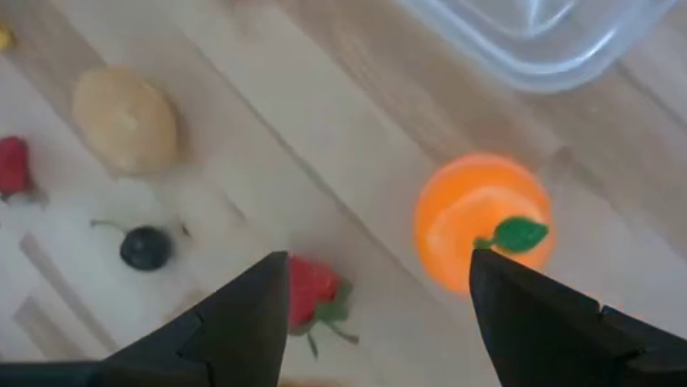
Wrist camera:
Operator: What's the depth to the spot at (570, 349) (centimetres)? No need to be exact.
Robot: 7 cm.
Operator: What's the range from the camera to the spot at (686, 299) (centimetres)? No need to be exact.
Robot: Close to 18 cm.
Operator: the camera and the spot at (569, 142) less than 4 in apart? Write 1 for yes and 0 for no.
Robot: 0
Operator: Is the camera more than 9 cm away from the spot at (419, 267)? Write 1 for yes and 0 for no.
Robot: 1
